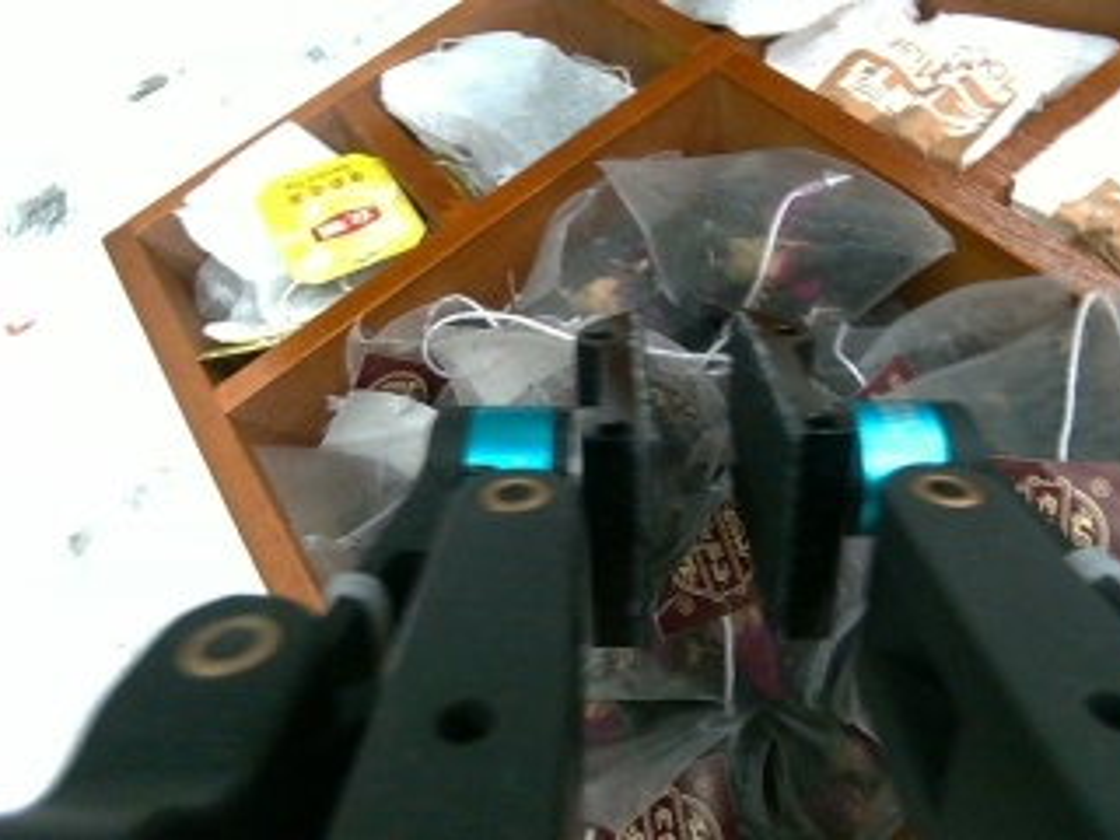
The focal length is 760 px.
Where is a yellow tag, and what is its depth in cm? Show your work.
Location: (341, 215)
Opposite edges: (277, 242), (399, 190)
Apparent span = √((399 − 277)² + (242 − 190)²) = 133 px
Actual span ≈ 2.7 cm
Distance = focal length × actual span ÷ apparent span = 760 × 2.7 ÷ 133 = 15.4 cm
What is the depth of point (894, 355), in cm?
11.8
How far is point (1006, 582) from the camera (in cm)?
6.3
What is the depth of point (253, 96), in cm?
27.8
